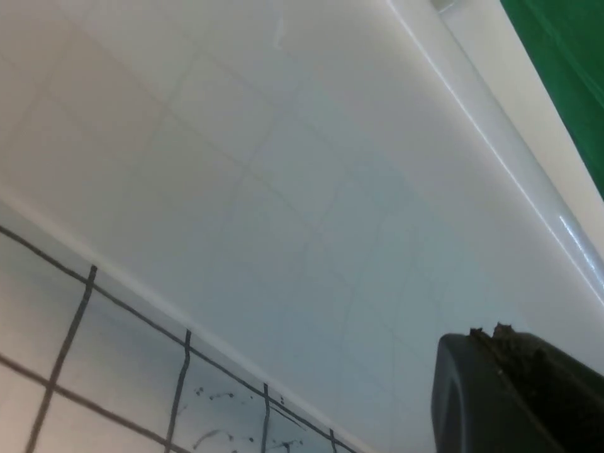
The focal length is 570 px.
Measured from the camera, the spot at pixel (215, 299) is 0.24m away.
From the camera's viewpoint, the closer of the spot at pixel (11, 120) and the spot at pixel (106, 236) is the spot at pixel (11, 120).
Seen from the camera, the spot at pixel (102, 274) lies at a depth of 0.22m.
